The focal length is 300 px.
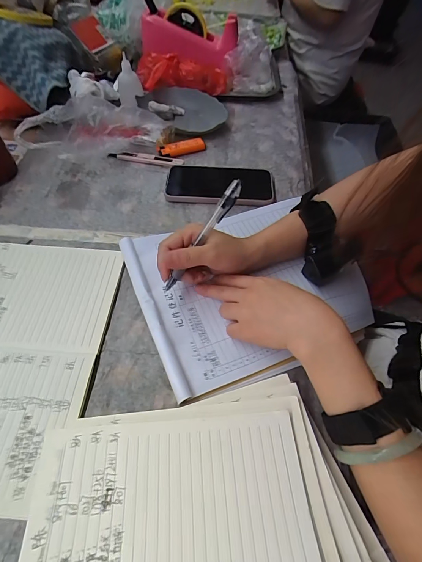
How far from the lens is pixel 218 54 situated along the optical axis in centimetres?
63.4

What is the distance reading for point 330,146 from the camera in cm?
105.8

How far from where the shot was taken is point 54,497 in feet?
0.71

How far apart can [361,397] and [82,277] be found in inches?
12.62

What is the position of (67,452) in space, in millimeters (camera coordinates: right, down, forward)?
(-111, 133, 233)

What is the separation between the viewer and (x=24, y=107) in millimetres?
517

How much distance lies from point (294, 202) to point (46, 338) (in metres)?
0.37

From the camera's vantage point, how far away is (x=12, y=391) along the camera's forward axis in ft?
0.95

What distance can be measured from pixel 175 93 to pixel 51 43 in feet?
0.73

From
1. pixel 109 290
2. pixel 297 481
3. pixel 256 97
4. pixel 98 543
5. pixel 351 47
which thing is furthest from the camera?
pixel 351 47

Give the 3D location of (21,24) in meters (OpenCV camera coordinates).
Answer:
(-0.314, -0.426, 0.499)

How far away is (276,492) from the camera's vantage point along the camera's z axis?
224mm

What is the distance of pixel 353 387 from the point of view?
0.746 feet

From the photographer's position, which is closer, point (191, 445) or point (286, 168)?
point (191, 445)

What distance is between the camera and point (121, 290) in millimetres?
364

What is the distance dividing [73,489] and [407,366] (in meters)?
0.34

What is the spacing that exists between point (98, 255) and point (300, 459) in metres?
0.31

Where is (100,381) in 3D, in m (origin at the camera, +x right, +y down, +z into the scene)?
(-0.111, 0.101, 0.303)

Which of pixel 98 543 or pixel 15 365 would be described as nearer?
pixel 98 543

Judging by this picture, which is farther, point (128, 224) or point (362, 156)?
point (362, 156)

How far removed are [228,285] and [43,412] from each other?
0.717 ft

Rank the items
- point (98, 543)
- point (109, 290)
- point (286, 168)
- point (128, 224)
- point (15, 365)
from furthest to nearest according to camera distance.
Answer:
point (286, 168) → point (128, 224) → point (109, 290) → point (15, 365) → point (98, 543)

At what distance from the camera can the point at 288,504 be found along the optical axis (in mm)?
220
